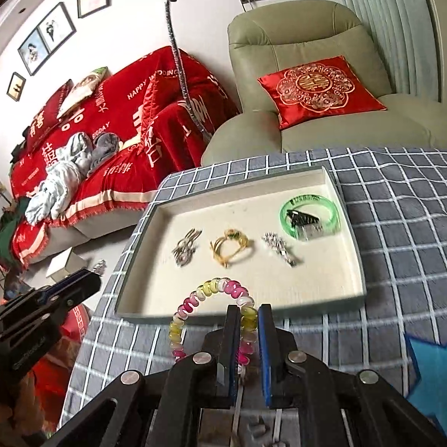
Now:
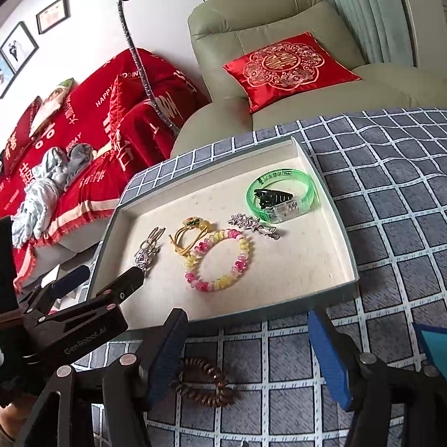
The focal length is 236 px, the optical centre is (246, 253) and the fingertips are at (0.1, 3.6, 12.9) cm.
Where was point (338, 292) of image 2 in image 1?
[347, 302]
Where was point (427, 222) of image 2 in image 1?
[426, 254]
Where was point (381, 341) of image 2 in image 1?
[378, 344]
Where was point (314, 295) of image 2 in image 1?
[328, 302]
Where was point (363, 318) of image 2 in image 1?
[365, 325]
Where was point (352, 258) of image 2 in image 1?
[362, 276]
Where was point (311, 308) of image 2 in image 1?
[324, 312]
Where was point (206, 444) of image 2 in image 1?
[225, 420]
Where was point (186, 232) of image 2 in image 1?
[225, 242]
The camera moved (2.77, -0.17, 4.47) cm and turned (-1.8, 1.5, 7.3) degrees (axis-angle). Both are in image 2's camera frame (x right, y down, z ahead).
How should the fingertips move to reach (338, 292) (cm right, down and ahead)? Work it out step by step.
In image 1: (347, 302)
Lens distortion: too large to triangulate
Depth ≈ 15.3 cm
Right of the camera ≈ 6.3 cm
Down from the camera ≈ 2.7 cm
Offset = (right, down, depth) − fingertips = (6.3, 2.7, 15.3) − (0.1, 3.6, 12.9) = (6.2, -0.9, 2.4) cm
Would closing now pinch that exact spot? no
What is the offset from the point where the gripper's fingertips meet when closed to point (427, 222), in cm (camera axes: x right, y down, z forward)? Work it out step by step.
In image 1: (426, 254)
Lens distortion: too large to triangulate
Depth ≈ 17.6 cm
Right of the camera ≈ 17.4 cm
Down from the camera ≈ -3.0 cm
Offset = (right, down, depth) − fingertips = (17.4, -3.0, 17.6) − (0.1, 3.6, 12.9) = (17.3, -6.6, 4.7) cm
Would closing now pinch that exact spot? no
